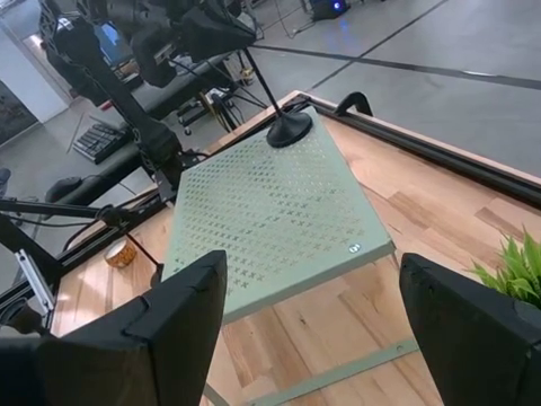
Which one is more distant from the lens: the tall black candle stick holder located at (289, 128) or the point at (28, 268)?
A: the tall black candle stick holder located at (289, 128)
B: the point at (28, 268)
B
What's farther from the viewpoint: the point at (135, 156) or the point at (169, 346)?
A: the point at (169, 346)
B: the point at (135, 156)
B
How far is the point at (135, 156) from the tall black candle stick holder located at (289, 128)?
A: 0.19 meters
B: 0.80 meters
C: 0.09 meters
D: 0.39 meters
B
Please give distance of the point at (299, 359) from the point at (28, 268).
A: 1.35 meters
B: 0.68 meters
C: 2.70 meters
D: 5.37 meters
B
0.21 meters: is the point at (299, 359) farther than that from the camera?
A: No
B: Yes
B
Checking: how far is the point at (419, 174) from the point at (493, 85)?
A: 1.33 meters
B: 2.16 meters
B
